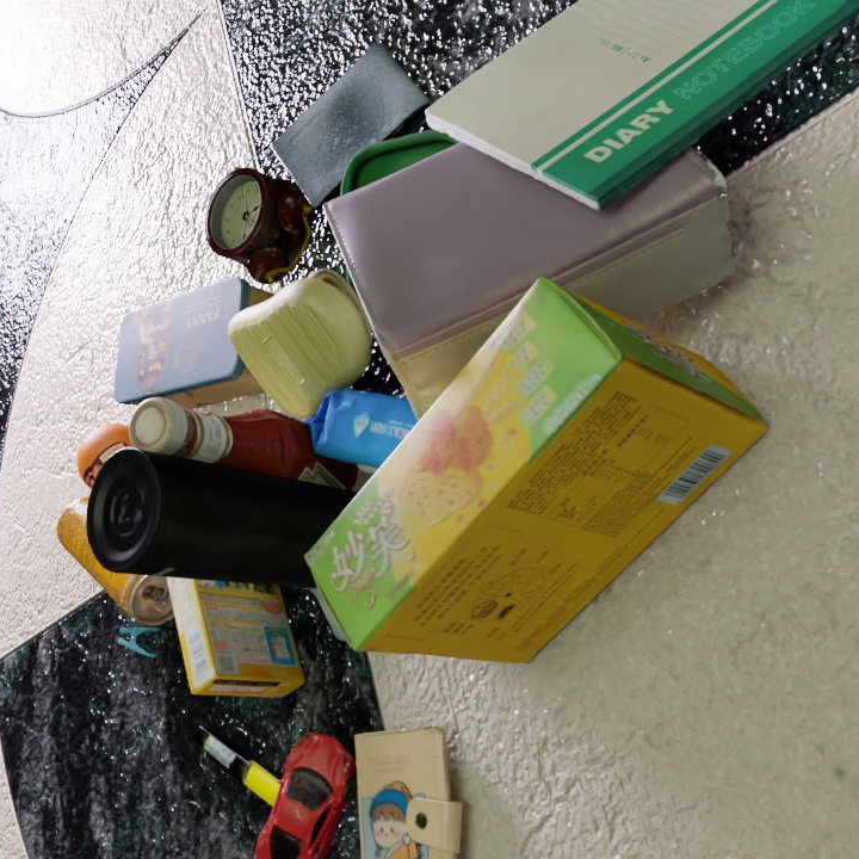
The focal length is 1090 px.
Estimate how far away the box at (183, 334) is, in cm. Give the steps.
Opposite edges: (114, 390), (262, 390)
Actual span ≈ 12.4 cm
Span in the image = 262 − 114 = 148 px
Depth = focal length × actual span ÷ span in the image = 1090 × 12.4 ÷ 148 = 91.3 cm
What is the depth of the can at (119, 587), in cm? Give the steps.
Opposite edges: (62, 511), (169, 621)
Actual span ≈ 13.3 cm
Span in the image = √((169 − 62)² + (621 − 511)²) = 153 px
Depth = focal length × actual span ÷ span in the image = 1090 × 13.3 ÷ 153 = 94.8 cm
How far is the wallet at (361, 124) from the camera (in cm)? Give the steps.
Opposite edges: (293, 178), (405, 71)
Actual span ≈ 12.1 cm
Span in the image = √((405 − 293)² + (178 − 71)²) = 155 px
Depth = focal length × actual span ÷ span in the image = 1090 × 12.1 ÷ 155 = 85.1 cm
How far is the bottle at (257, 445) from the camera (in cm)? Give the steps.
Opposite edges: (128, 423), (359, 469)
Actual span ≈ 15.1 cm
Span in the image = √((359 − 128)² + (469 − 423)²) = 236 px
Depth = focal length × actual span ÷ span in the image = 1090 × 15.1 ÷ 236 = 69.7 cm
